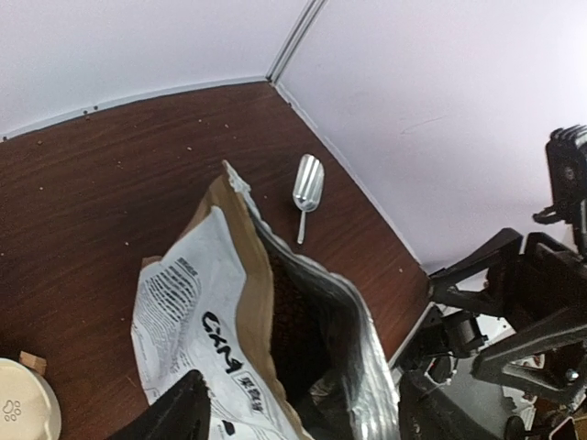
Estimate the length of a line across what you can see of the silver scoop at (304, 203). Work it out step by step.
Physical size ≈ 16.5 cm
Endpoints: (297, 240), (315, 157)
Apparent size = √((315 − 297)² + (240 − 157)²) = 85 px
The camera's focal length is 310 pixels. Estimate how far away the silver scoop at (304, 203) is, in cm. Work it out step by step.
Depth = focal length × physical size ÷ apparent size = 310 × 16.5 ÷ 85 = 60.2 cm
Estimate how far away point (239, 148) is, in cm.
60.4
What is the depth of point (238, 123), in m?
0.64
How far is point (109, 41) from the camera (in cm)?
40.3
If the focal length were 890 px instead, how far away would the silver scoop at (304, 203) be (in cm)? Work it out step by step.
Depth = focal length × physical size ÷ apparent size = 890 × 16.5 ÷ 85 = 172.8 cm
